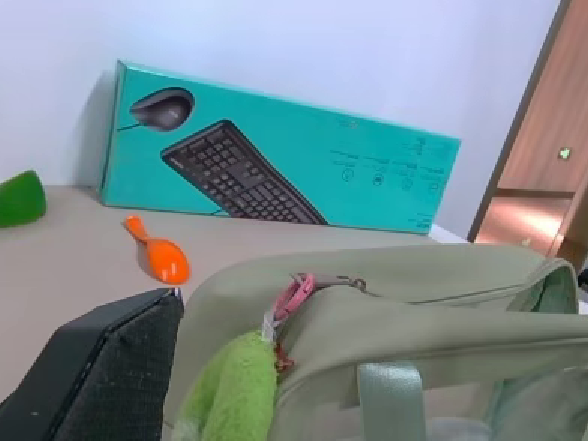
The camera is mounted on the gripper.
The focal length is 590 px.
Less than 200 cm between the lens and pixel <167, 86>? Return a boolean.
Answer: True
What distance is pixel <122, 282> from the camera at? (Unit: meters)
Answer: 0.535 m.
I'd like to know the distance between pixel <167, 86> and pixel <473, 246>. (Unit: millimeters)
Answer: 482 mm.
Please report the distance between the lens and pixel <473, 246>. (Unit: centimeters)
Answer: 29.4 cm.
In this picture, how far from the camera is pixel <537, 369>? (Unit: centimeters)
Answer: 25.3 cm.
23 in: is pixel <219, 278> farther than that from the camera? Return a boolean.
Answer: False
